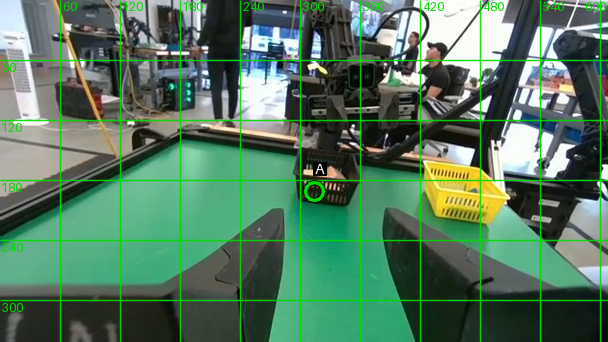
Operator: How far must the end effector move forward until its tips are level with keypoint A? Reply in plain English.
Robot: Around 36.8 cm forward.
